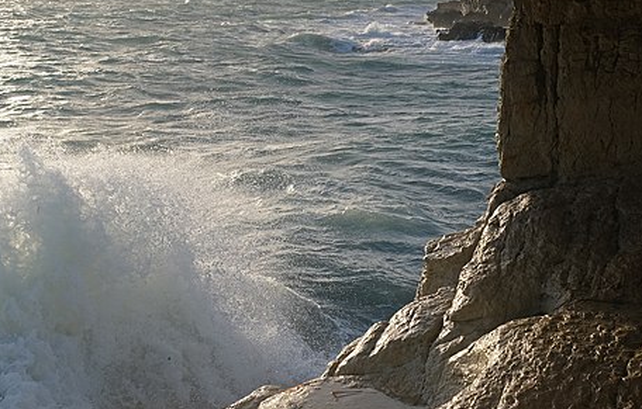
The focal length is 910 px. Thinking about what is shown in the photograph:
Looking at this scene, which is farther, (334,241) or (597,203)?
(334,241)

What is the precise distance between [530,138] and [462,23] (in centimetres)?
4030

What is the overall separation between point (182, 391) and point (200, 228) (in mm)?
3902

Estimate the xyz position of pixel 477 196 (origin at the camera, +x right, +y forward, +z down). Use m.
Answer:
(2.53, 14.86, -0.13)

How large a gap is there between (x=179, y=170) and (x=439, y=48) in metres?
27.0

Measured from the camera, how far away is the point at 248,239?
12.5 meters

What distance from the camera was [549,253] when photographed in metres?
4.95

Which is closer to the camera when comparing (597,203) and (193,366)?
(597,203)

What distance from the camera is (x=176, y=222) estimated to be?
12.0 m

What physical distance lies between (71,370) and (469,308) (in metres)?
5.38

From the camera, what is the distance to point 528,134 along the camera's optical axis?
18.4 ft

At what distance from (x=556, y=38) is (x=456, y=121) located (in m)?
16.2

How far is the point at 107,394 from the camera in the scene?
8852 mm

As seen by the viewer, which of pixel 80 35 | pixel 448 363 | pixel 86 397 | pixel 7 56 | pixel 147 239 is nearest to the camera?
pixel 448 363

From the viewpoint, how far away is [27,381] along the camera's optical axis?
8.63m

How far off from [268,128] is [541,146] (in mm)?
15341

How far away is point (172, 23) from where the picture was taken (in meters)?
56.8

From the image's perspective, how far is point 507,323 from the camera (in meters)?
4.64

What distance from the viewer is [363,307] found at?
10.6 metres

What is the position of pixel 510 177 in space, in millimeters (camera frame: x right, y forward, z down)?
(1175, 5745, -165)

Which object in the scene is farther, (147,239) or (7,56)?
(7,56)

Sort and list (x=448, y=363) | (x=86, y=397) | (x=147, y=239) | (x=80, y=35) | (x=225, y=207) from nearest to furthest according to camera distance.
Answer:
(x=448, y=363) < (x=86, y=397) < (x=147, y=239) < (x=225, y=207) < (x=80, y=35)

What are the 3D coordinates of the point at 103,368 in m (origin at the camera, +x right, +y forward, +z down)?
(-2.27, 9.26, 1.72)
